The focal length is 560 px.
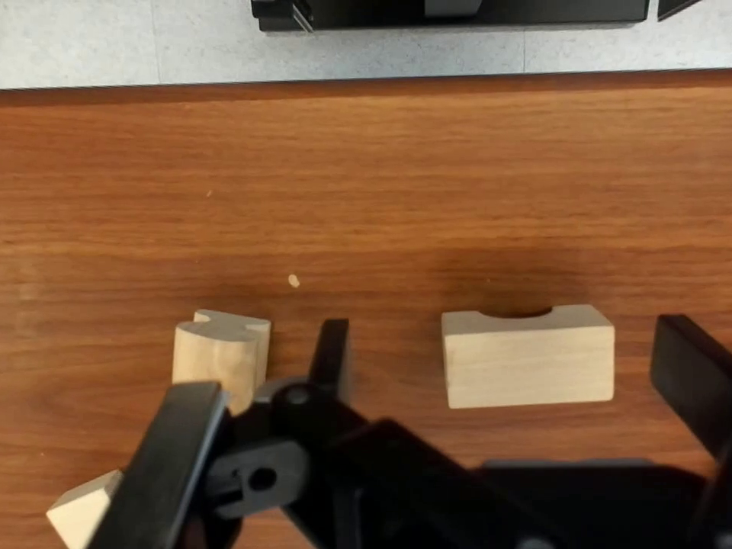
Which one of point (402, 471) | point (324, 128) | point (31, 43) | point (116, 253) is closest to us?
point (402, 471)

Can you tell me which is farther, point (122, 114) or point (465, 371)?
point (122, 114)

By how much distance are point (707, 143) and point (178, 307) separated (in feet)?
0.732

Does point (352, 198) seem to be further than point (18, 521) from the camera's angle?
No

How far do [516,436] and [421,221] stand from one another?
10.4 cm

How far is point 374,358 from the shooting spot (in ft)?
0.790

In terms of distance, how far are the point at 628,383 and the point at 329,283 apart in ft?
0.440

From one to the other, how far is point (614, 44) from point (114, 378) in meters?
0.879

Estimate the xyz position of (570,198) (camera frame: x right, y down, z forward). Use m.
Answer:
(0.081, -0.030, 0.216)

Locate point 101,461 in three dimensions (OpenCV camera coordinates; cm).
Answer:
(-12.0, 8.6, 26.6)

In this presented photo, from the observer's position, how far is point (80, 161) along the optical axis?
0.769ft

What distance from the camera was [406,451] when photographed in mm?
89

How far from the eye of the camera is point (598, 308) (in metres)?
0.225

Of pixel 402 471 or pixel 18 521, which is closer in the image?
pixel 402 471

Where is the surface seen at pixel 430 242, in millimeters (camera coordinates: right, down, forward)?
(26, -13, 226)

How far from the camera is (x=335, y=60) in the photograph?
923 millimetres

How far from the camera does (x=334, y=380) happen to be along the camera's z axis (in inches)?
4.89

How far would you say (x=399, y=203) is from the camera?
224mm

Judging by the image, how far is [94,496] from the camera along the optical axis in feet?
0.825

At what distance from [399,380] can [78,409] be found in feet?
0.475

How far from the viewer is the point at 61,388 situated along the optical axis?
0.260 metres

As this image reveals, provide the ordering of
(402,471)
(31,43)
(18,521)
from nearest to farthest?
(402,471) < (18,521) < (31,43)

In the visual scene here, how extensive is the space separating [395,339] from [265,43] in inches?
32.74
